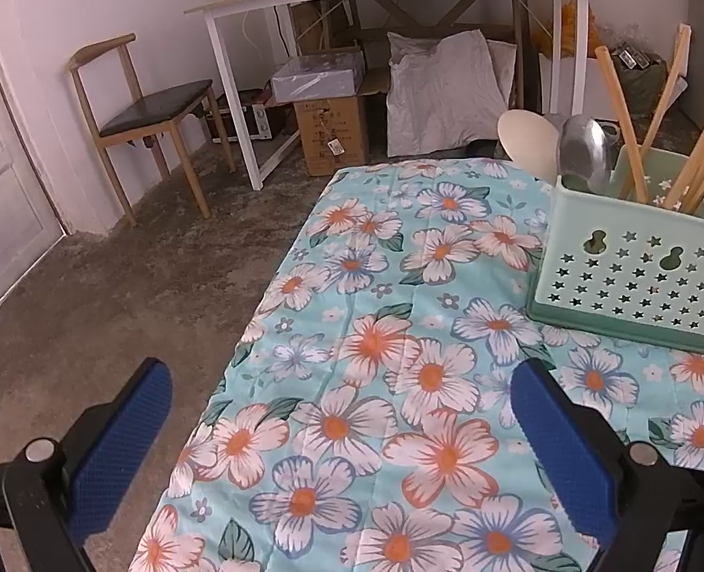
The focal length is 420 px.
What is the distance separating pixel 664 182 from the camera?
24.2 cm

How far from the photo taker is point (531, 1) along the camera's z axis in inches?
61.79

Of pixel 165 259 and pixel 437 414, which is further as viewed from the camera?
pixel 165 259

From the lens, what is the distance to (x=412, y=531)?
0.22m

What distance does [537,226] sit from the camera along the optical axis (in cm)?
39.6

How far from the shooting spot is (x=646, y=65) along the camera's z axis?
4.782 ft

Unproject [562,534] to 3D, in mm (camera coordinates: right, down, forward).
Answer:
(129, 155, 202)

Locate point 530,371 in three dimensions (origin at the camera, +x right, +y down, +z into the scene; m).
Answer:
(0.045, 0.022, 0.098)

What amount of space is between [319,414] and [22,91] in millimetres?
1671

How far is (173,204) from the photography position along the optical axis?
1568 millimetres

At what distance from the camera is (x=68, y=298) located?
123.0 cm

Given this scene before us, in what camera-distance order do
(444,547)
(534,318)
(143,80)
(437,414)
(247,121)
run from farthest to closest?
(247,121), (143,80), (534,318), (437,414), (444,547)

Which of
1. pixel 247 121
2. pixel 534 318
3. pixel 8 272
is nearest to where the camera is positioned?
pixel 534 318

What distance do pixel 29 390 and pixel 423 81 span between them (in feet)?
5.59

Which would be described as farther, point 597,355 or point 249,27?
point 249,27

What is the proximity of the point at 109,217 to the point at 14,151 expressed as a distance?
52.2cm

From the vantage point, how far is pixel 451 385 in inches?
11.16

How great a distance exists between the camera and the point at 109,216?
1513 millimetres

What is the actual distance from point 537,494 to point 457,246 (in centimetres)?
23.1

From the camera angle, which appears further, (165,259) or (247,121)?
(247,121)

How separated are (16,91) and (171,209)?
839 millimetres

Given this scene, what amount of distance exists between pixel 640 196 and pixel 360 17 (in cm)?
224.3

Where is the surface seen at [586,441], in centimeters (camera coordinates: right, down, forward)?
(4.7, 3.2, 7.2)
